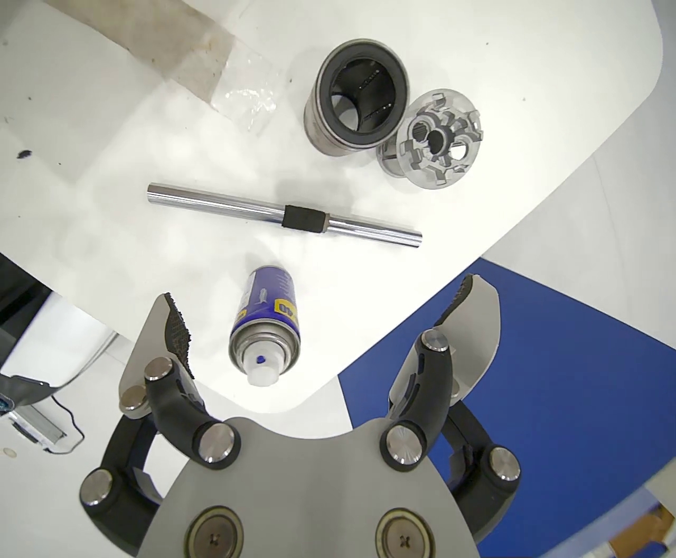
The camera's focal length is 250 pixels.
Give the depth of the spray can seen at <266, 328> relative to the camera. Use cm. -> Roughly 14.4 cm.
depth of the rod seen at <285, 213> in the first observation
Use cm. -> Roughly 20.0 cm.
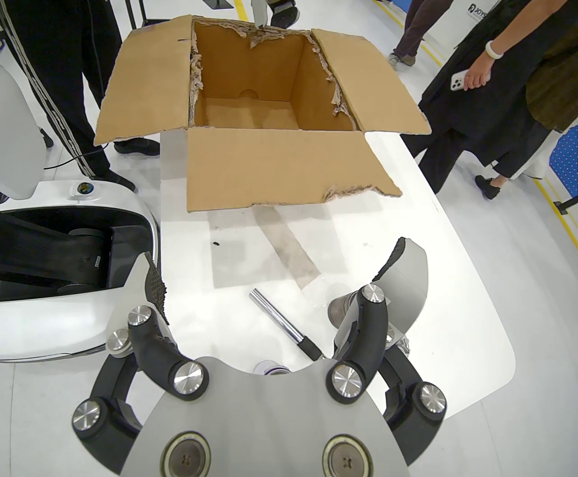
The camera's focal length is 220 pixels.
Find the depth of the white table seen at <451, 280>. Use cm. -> Roughly 40.9 cm.
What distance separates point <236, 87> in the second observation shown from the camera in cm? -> Roughly 46.6 cm.
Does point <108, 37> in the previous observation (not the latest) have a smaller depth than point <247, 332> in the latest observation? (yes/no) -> Yes.
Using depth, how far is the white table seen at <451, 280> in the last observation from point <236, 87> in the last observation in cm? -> Roughly 60.3 cm.
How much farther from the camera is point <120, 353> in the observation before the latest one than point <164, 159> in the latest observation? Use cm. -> 49.5 cm.
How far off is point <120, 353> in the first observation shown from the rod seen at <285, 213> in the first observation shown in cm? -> Roughly 106.4 cm.
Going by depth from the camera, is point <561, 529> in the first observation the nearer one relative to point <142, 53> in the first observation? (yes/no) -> No.
